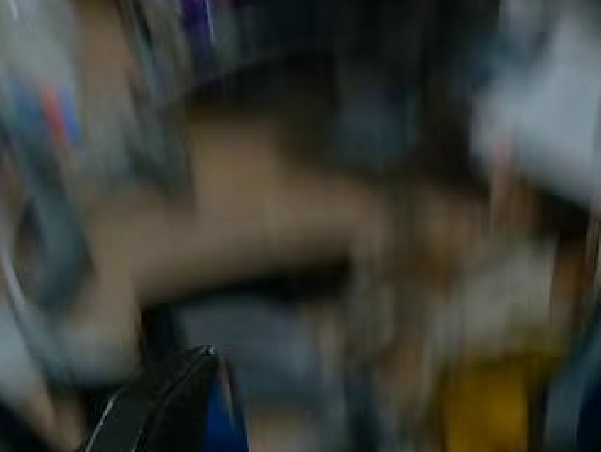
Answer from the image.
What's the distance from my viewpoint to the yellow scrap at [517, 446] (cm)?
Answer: Looks like 15.8 centimetres.
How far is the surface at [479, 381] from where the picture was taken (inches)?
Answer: Roughly 6.8 inches.
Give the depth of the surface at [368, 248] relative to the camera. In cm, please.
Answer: It's roughly 22.5 centimetres from the lens.
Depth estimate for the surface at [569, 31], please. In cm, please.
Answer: The camera is 22.9 centimetres from the surface at [569, 31].
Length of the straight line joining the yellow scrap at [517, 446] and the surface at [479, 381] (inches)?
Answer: About 0.8 inches.
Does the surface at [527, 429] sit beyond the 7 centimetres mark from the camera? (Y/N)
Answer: Y
